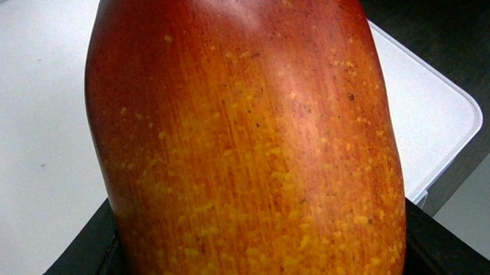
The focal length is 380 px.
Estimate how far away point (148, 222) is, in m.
0.066
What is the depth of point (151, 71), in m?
0.063
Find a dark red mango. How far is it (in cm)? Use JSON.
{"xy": [250, 120], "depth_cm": 6.0}
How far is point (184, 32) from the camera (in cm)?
6.3
